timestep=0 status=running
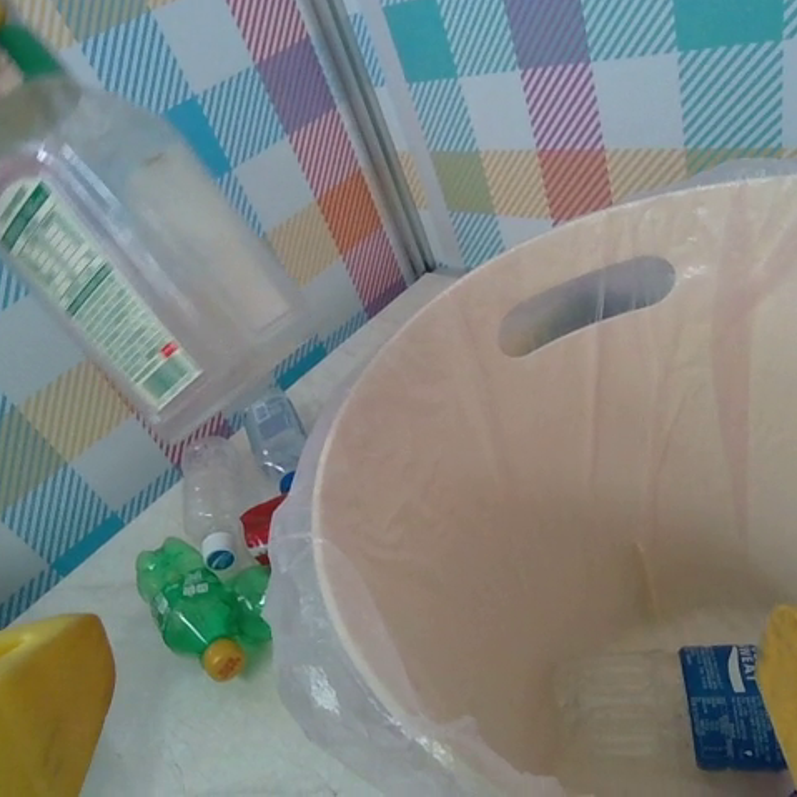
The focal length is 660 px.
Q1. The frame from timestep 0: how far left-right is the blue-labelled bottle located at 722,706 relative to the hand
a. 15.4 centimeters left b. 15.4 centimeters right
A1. b. 15.4 centimeters right

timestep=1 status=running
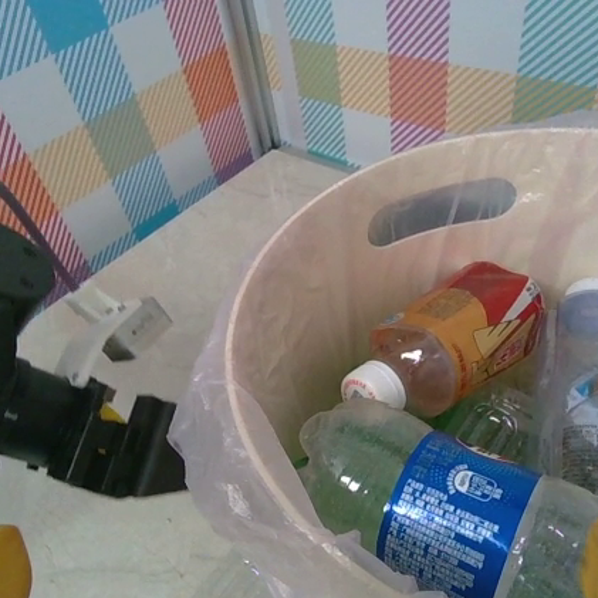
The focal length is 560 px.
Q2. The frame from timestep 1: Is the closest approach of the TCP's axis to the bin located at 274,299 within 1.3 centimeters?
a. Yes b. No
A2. b. No

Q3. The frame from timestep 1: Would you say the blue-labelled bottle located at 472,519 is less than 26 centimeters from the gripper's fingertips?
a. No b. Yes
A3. b. Yes

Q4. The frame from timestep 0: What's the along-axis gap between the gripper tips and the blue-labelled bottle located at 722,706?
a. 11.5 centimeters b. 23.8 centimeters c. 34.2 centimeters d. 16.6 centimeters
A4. d. 16.6 centimeters

